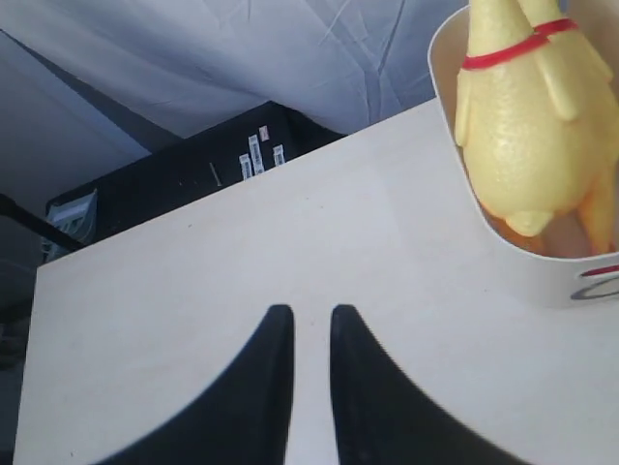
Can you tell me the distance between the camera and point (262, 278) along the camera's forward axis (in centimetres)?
53.4

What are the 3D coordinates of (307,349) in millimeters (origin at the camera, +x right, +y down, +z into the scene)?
(-2, 138, 477)

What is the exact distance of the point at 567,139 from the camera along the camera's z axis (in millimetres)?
287

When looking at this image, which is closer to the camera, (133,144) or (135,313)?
(135,313)

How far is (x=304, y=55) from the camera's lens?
26.28 inches

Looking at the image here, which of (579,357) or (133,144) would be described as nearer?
(579,357)

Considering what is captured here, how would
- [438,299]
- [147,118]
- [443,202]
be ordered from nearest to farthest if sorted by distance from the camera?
[438,299] → [443,202] → [147,118]

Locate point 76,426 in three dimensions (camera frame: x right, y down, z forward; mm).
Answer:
(-258, 240, 535)

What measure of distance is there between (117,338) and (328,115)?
1.539 ft

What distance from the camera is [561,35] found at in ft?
1.174

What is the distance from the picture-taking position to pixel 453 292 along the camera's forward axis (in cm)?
45.0

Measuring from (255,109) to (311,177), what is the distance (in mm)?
408

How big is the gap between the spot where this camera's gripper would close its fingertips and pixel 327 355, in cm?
36.4

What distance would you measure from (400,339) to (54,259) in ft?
1.988

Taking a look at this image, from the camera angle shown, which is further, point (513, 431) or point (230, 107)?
point (230, 107)

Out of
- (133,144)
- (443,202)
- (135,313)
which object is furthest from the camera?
(133,144)

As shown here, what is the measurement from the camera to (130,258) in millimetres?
621

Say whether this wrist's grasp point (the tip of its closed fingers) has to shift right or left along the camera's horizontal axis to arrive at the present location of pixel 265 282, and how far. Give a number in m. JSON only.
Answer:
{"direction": "left", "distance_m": 0.050}

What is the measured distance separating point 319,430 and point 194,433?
1.345 ft

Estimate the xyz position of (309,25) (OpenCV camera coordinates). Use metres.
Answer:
(0.002, -0.239, 0.620)

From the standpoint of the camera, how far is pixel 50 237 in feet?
2.478

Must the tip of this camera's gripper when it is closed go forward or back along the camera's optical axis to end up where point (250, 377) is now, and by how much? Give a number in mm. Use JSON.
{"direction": "back", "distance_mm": 37}

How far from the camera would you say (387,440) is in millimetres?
64

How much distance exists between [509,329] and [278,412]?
38.7 centimetres

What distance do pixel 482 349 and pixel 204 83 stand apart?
1.997 feet

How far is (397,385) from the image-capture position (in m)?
0.081

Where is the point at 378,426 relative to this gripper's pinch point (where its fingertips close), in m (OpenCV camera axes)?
(0.008, -0.001, -0.052)
